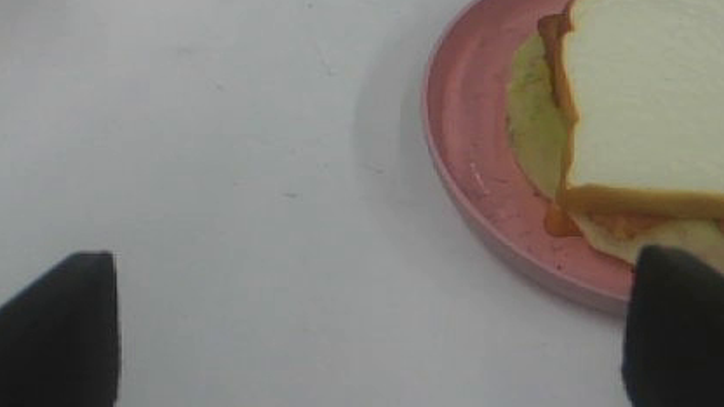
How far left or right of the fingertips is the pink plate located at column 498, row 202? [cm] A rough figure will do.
right 6 cm
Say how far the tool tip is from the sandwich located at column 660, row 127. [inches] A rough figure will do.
11 in
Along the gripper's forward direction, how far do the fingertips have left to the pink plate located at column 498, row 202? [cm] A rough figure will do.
26 cm
